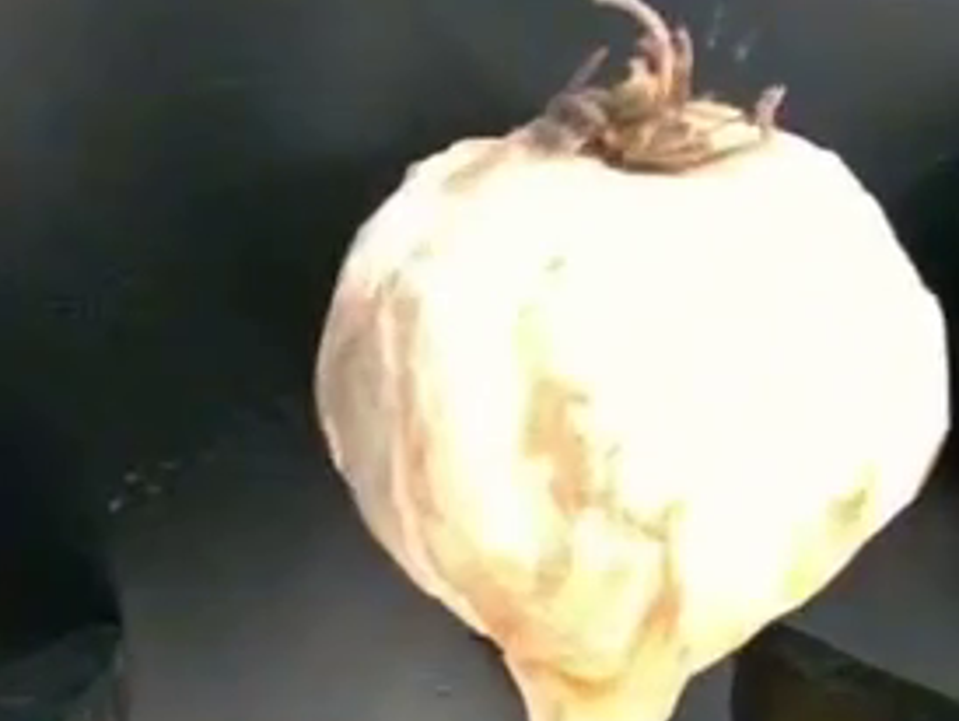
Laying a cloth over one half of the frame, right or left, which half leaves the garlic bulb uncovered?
left

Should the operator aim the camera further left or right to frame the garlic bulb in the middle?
right

